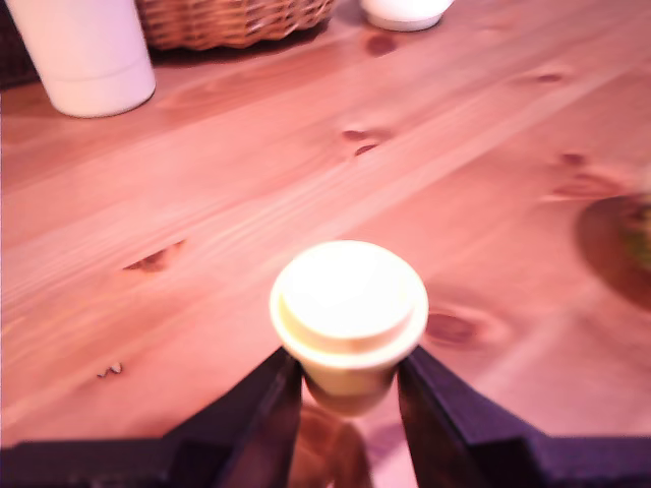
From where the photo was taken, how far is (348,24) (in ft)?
1.372

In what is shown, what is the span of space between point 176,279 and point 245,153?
9.9 cm

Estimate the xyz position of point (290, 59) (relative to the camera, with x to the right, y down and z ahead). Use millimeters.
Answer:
(-27, -146, 367)

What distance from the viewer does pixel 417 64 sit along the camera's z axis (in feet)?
1.169

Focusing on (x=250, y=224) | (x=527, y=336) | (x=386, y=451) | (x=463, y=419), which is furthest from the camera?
(x=250, y=224)

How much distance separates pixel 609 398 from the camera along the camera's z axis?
0.164 metres

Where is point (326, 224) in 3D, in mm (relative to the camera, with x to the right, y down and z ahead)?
(1, -10, 230)

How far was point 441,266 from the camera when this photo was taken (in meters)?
0.209

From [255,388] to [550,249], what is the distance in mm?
170

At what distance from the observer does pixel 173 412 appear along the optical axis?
16.1 cm

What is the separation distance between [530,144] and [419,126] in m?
0.067

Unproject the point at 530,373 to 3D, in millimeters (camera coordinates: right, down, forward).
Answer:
(76, 48, 171)

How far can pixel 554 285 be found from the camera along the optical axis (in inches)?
7.92

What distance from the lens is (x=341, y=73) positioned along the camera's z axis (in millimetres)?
347

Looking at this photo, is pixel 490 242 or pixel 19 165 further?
pixel 19 165

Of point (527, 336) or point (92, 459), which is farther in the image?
point (527, 336)

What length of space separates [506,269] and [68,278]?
19.4 cm

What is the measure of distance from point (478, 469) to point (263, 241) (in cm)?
16.4

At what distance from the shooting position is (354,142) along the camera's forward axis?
280 mm

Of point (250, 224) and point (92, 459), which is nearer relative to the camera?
point (92, 459)

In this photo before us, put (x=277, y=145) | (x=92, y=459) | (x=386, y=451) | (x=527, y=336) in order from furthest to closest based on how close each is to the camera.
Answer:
(x=277, y=145)
(x=527, y=336)
(x=386, y=451)
(x=92, y=459)

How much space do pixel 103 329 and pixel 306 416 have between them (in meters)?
0.090

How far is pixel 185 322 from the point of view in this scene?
188mm
